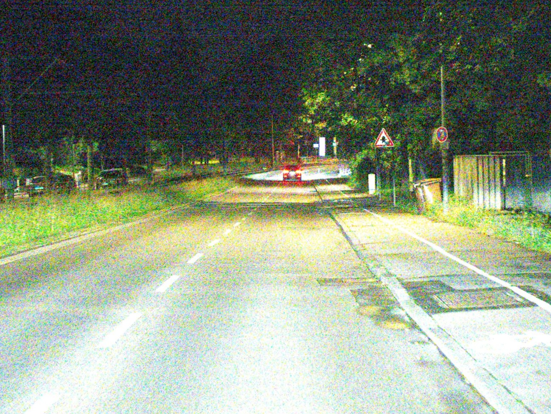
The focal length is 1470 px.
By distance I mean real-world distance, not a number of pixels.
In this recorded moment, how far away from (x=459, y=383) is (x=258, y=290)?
8.07m

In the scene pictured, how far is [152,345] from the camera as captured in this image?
42.6 feet

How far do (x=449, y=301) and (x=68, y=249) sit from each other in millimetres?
12416

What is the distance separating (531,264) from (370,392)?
11566 millimetres

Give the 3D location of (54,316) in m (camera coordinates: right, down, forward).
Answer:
(-2.34, 1.15, 15.60)

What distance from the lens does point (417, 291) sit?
18.0 metres

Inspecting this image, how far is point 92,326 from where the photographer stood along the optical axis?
1451 centimetres

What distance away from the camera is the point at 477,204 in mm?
38501

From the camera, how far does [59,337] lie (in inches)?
534

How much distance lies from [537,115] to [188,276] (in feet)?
100

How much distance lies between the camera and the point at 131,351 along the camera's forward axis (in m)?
12.6

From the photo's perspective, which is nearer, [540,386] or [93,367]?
[540,386]

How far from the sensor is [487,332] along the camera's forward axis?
1374 centimetres

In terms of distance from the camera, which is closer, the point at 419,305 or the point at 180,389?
the point at 180,389

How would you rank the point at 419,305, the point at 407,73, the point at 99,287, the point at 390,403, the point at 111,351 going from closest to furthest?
the point at 390,403 < the point at 111,351 < the point at 419,305 < the point at 99,287 < the point at 407,73

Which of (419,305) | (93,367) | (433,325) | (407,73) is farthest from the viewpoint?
(407,73)

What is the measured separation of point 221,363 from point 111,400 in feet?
6.80

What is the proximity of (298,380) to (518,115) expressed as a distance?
132 ft

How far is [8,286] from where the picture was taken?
19133 millimetres

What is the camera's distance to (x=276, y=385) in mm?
10705

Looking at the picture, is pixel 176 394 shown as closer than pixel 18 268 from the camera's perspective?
Yes

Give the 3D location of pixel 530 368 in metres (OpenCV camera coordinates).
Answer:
(1.93, 1.21, 11.16)

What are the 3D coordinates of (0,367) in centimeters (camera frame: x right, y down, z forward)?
(-217, 125, 1160)
